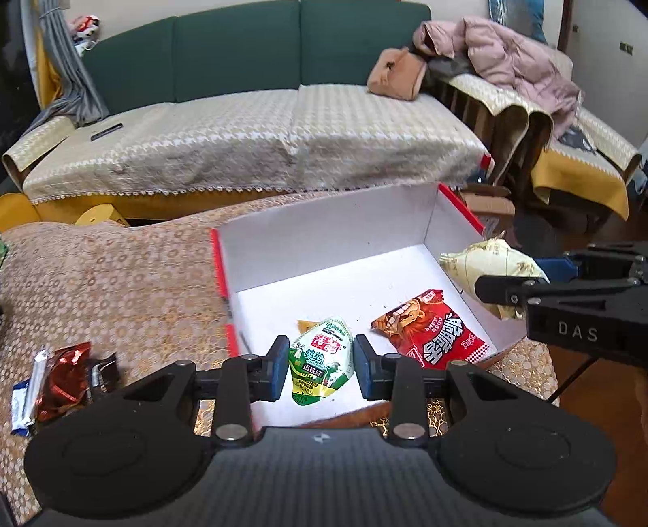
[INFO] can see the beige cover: yes
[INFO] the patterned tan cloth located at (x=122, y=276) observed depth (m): 0.392
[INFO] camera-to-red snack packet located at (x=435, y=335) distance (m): 0.294
